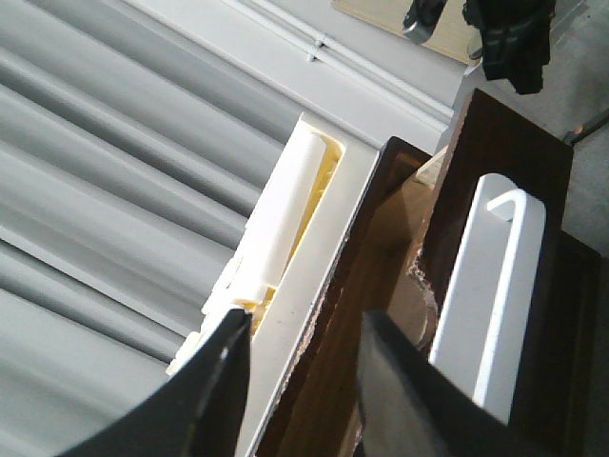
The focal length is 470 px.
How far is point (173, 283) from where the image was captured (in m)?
0.846

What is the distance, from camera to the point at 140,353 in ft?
2.474

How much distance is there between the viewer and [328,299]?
1.004 ft

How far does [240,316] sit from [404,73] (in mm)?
1344

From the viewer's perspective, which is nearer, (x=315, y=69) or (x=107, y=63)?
(x=107, y=63)

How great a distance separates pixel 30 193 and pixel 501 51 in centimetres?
76.7

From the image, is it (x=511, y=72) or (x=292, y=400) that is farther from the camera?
(x=511, y=72)

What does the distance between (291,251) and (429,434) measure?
0.259 metres

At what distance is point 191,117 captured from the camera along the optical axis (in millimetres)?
1051

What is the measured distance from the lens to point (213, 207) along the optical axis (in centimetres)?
92.4

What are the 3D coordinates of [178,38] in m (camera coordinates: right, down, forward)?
(-0.306, -0.413, 1.143)

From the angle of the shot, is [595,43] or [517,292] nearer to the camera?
[517,292]

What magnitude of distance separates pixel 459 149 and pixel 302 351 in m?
0.153

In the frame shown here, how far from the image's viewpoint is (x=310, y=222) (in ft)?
1.097

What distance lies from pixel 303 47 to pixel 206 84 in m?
0.302

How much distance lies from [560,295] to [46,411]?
2.270ft

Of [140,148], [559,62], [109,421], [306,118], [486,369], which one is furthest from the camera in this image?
[140,148]

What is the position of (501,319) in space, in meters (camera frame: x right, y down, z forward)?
(0.081, 0.045, 0.195)

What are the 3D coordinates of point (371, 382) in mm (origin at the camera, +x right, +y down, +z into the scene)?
(15, 38, 104)

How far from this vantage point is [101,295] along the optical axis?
76.7 cm

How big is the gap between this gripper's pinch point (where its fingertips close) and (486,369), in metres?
0.104

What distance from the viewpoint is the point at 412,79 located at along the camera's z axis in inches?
52.99

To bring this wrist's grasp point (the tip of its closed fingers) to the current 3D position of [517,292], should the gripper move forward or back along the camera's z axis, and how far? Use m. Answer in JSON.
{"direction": "forward", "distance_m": 0.086}

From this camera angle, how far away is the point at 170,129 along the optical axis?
1.035 m

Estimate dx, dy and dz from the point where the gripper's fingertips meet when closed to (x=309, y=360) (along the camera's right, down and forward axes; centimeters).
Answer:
(0.3, 5.9, 17.1)

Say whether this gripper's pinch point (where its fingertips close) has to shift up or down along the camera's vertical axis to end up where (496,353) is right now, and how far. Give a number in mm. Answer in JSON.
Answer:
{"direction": "down", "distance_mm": 24}

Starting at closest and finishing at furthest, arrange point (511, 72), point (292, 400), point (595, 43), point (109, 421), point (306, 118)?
point (292, 400), point (306, 118), point (511, 72), point (595, 43), point (109, 421)
